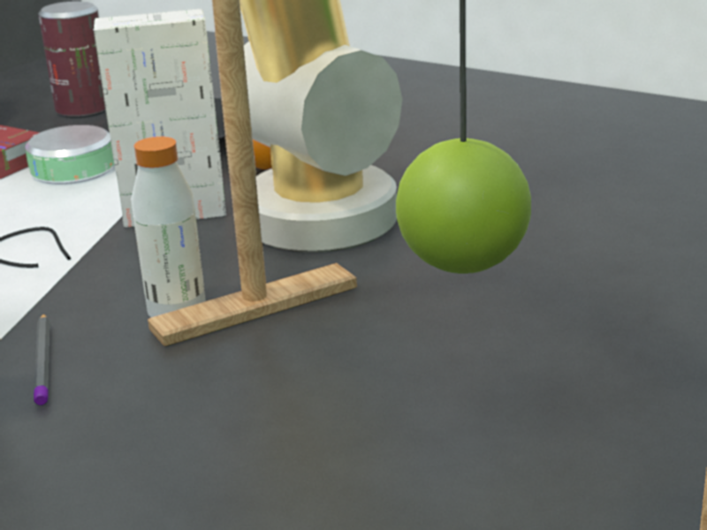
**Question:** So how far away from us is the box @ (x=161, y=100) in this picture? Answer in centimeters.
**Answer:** 95.9 cm

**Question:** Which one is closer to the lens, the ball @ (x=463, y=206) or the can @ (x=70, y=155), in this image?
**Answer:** The ball

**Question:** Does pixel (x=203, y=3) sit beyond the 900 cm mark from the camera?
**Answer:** No

